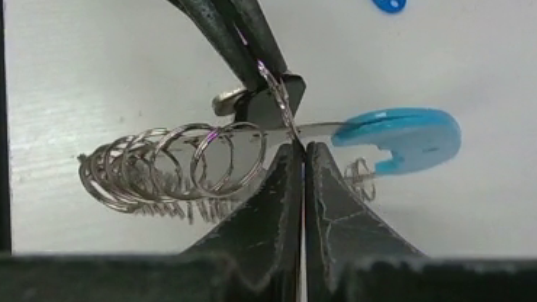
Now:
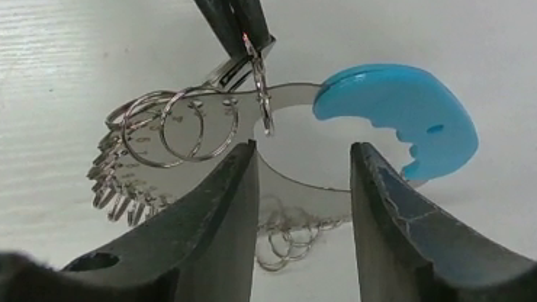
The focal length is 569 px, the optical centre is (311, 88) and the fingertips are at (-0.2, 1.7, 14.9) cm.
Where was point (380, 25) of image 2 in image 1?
[379, 70]
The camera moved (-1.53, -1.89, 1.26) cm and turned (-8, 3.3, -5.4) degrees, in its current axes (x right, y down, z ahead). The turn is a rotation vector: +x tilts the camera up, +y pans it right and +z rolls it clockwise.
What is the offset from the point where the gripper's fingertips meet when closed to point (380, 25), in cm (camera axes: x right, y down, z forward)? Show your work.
Match in image 1: (379, 70)
Lens distortion: small
Without the rotation = (379, 70) rotated by (8, -3.3, 5.4) degrees = (352, -5)
Disparity in y = -5 − 25 = -30 px
Pixels from centre = -5 − 88 = -93 px
Depth = (focal length × move down − pixels from centre × move ahead) / disparity = (569 × (-1.89) − (-93) × 1.26) / (-30) = (-1075.41 − (-117.18)) / (-30) = -958.23 / (-30) = 31.9 cm
Right of the camera = (x − centre x) × depth / focal length = (380 − 311) × 31.9 / 569 = 3.9 cm
Down from the camera = (y − centre y) × depth / focal length = (25 − 88) × 31.9 / 569 = -3.5 cm
From the fingertips = (right, down, depth) − fingertips = (3.9, -3.5, 31.9) − (-0.2, 1.7, 14.9) = (4.1, -5.2, 17.0) cm
Would the fingertips close on that exact spot? no
